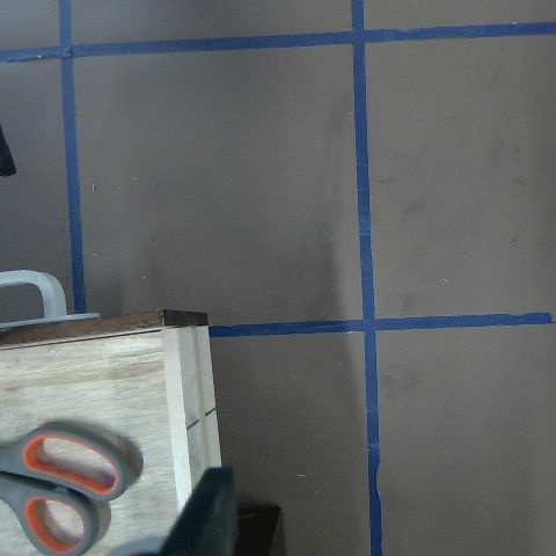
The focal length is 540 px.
- jaws-to-scissors translation (cm): 21.4 to the left, 8.2 down, 16.5 forward
